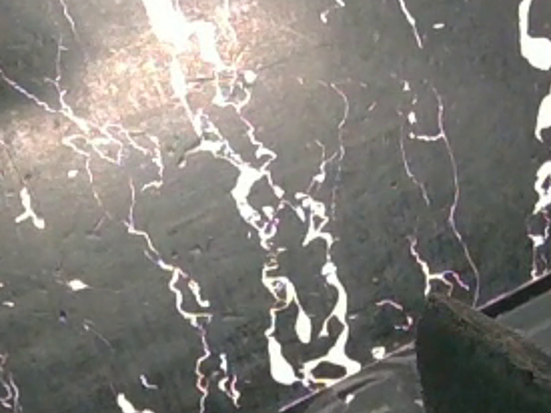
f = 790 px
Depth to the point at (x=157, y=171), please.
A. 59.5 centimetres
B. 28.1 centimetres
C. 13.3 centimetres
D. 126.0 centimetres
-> B.
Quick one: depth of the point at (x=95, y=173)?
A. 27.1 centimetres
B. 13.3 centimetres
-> A.
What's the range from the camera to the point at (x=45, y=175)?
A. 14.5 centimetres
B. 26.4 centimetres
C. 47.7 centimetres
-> B.
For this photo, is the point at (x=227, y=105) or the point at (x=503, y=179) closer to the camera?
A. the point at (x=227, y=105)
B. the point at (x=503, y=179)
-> A.
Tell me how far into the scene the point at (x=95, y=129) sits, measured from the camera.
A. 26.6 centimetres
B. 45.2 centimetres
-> A.
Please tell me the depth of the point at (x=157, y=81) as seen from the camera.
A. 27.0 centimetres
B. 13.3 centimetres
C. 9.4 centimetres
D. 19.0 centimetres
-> A.
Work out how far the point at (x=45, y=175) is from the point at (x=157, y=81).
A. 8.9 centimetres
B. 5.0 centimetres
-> B.
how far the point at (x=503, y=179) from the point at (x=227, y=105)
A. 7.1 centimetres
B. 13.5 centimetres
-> B.
